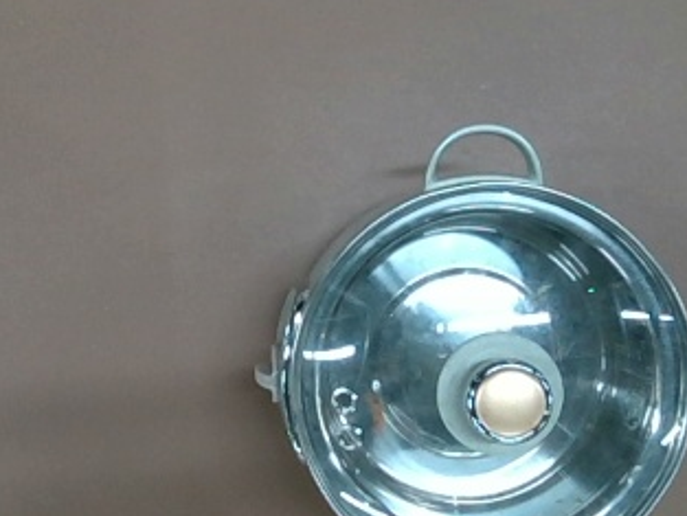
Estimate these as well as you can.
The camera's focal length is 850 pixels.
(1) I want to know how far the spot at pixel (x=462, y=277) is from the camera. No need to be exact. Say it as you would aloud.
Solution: Six hundred five millimetres
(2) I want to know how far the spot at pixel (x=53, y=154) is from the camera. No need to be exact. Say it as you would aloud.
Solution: Six hundred thirty-three millimetres
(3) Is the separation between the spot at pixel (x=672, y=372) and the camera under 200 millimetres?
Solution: No
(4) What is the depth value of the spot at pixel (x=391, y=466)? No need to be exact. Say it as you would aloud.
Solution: Five hundred eighty-three millimetres
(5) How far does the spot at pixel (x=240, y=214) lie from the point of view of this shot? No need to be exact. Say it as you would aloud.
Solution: Six hundred thirty-six millimetres
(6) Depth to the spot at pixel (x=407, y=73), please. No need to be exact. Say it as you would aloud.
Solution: Six hundred thirty-eight millimetres
